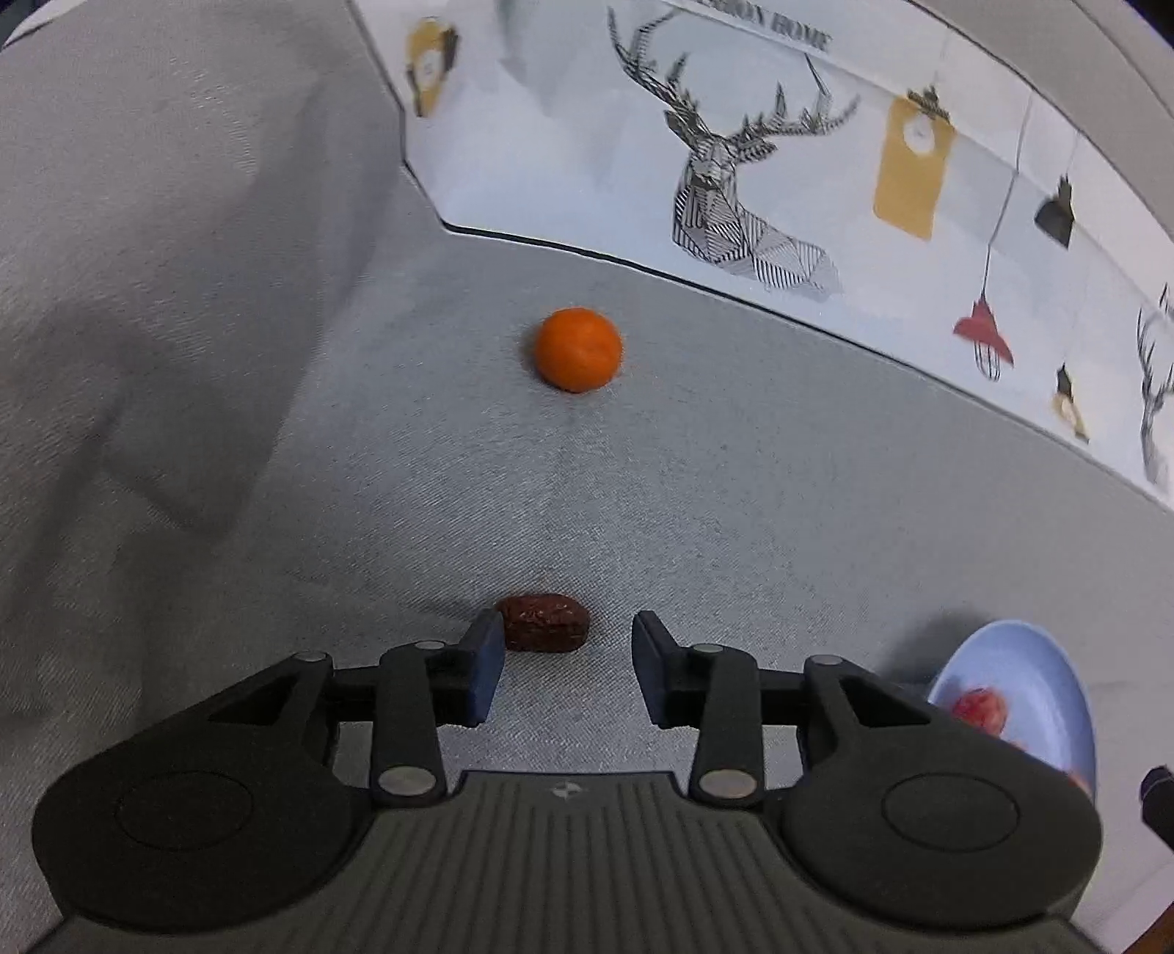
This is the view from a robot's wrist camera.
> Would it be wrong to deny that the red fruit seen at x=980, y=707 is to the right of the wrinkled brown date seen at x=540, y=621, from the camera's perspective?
yes
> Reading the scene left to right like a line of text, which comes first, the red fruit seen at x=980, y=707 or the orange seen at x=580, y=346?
the orange
